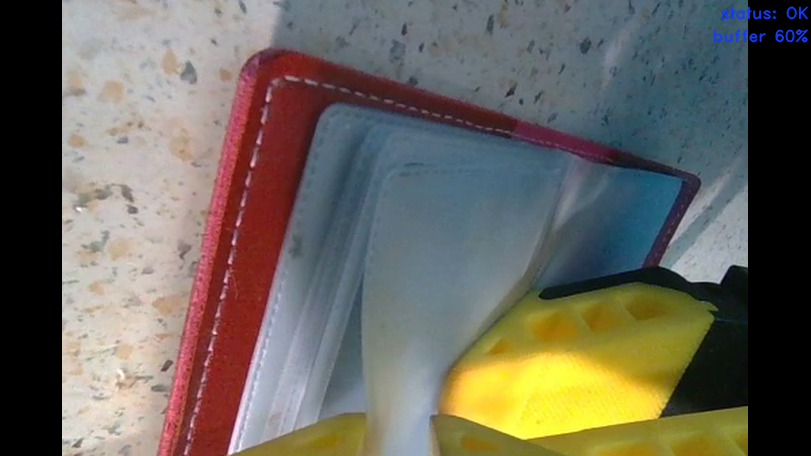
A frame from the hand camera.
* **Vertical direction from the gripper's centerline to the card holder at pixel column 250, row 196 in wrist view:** up
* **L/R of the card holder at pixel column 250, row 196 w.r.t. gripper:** left
